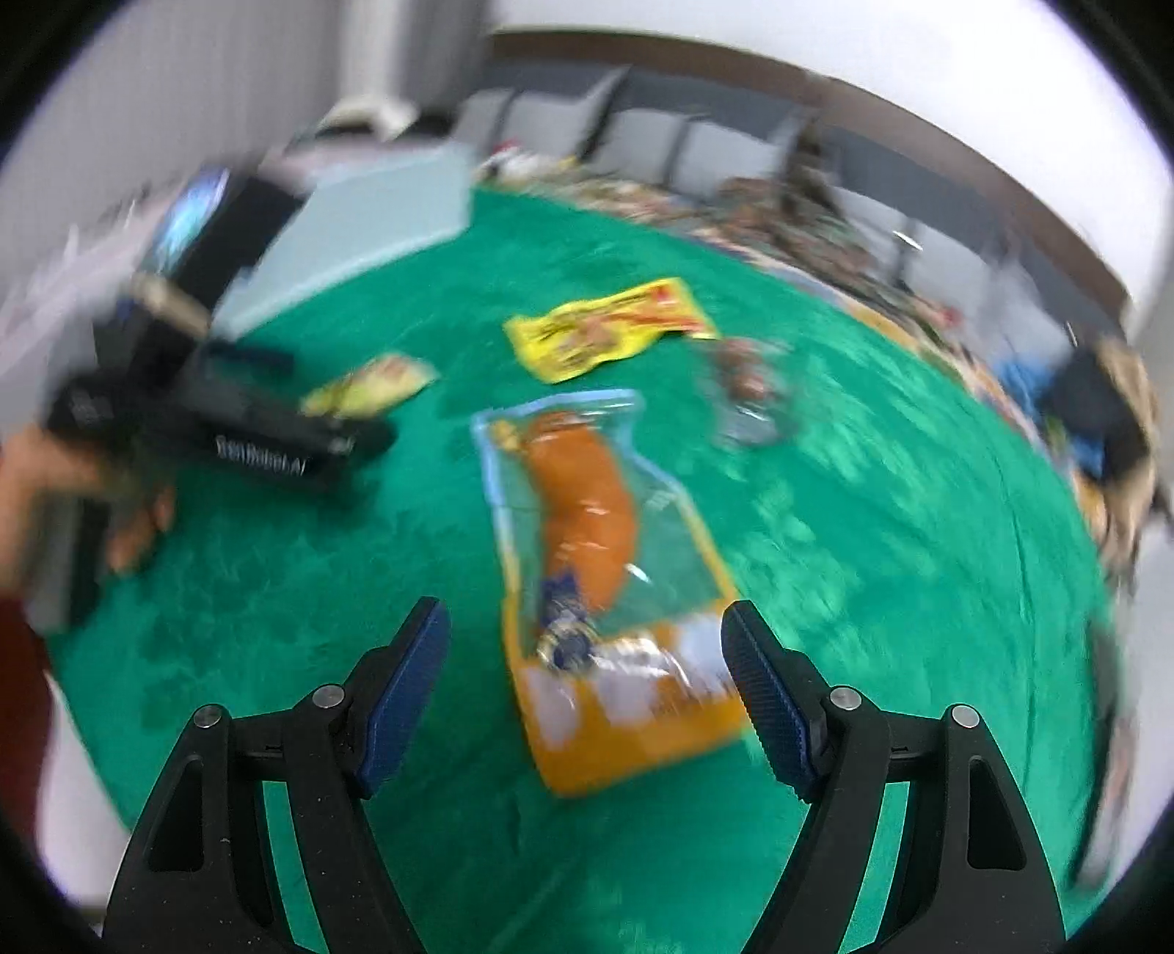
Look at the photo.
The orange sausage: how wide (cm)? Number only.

3.8

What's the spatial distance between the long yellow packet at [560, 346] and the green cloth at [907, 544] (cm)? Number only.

25.0

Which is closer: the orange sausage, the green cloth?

orange sausage

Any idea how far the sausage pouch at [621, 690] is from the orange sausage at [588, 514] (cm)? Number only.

7.0

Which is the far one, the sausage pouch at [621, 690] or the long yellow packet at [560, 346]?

long yellow packet

